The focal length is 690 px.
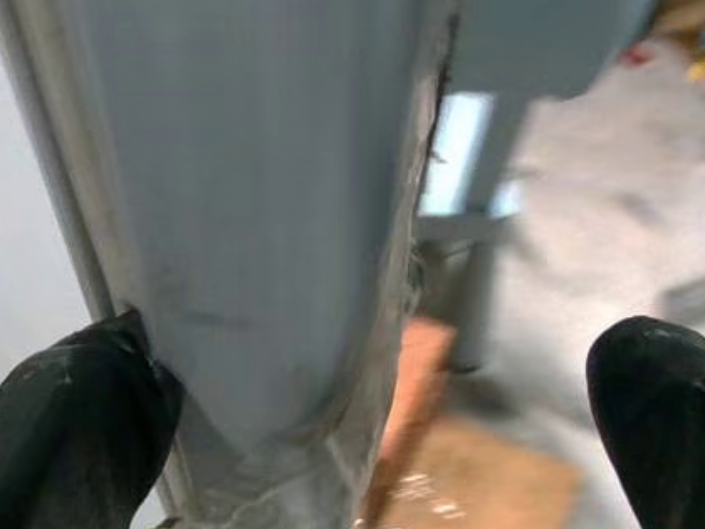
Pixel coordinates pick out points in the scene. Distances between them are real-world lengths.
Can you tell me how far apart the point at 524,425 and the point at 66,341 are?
0.94 m

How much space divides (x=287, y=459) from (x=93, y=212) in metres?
0.04

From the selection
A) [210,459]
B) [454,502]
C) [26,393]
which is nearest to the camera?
[26,393]

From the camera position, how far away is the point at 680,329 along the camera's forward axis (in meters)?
0.09

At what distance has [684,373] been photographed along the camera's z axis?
7.7cm

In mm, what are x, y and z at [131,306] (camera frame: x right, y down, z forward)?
(-29, 5, 88)

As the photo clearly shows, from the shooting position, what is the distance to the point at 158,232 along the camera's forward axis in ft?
0.25

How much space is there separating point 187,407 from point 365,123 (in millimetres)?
46

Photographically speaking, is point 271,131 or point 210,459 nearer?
point 271,131

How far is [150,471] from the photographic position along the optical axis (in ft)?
0.29

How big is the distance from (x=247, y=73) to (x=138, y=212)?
21 mm

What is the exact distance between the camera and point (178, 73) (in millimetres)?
66

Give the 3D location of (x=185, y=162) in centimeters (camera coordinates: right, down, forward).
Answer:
(-1.7, -1.1, 7.1)

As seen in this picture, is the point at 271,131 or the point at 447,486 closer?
the point at 271,131

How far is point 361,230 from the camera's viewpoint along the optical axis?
0.08 m

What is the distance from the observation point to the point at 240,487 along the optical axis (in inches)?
4.02

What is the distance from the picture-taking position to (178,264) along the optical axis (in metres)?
0.08

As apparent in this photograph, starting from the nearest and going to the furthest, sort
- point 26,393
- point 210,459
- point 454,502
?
point 26,393
point 210,459
point 454,502

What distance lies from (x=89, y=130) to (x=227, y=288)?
0.02m

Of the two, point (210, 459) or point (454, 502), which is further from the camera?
point (454, 502)

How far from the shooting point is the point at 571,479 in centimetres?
88.6

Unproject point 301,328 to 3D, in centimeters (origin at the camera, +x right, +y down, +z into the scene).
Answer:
(-0.6, 0.8, 8.5)

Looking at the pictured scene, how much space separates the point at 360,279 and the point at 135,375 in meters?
0.03
